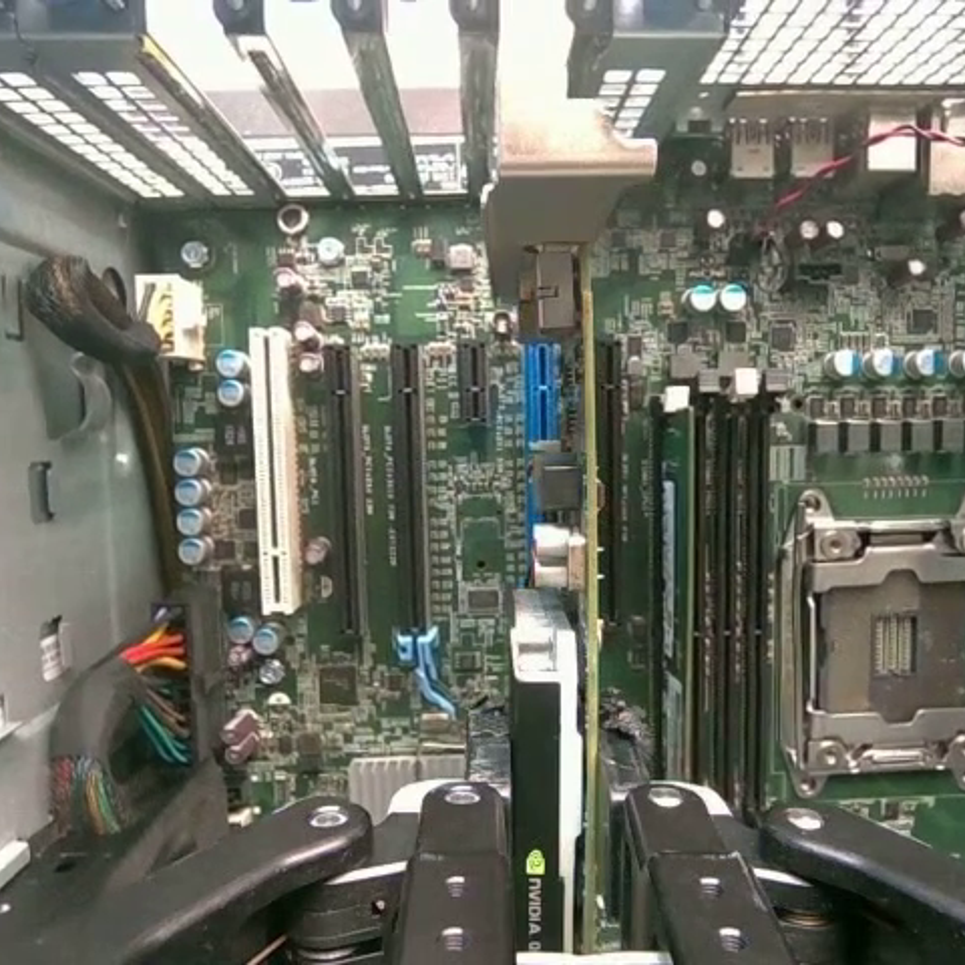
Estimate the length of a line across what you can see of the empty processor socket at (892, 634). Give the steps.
Real size ~ 8.4 cm
Edges: (892, 519), (892, 770)
Size in the image = 770 - 519 = 251 px
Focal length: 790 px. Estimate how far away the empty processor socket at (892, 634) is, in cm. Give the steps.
Depth = focal length * real size / size in the image = 790 * 8.4 / 251 = 26.4 cm
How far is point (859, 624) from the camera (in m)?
0.257
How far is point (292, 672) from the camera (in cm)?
25.4
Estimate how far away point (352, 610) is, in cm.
24.5
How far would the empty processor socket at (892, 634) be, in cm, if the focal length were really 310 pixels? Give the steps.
Depth = focal length * real size / size in the image = 310 * 8.4 / 251 = 10.4 cm
